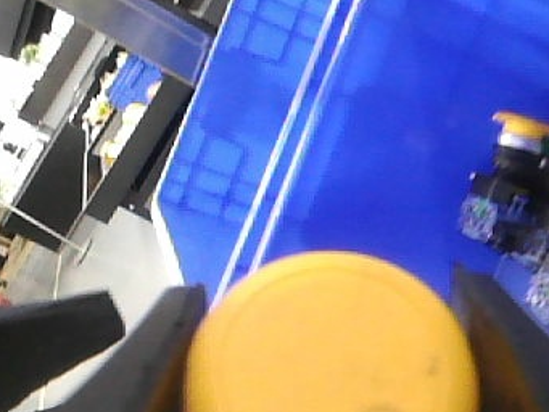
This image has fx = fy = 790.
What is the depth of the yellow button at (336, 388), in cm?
9.6
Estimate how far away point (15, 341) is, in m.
0.32
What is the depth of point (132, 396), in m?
0.08
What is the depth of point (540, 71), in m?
0.52
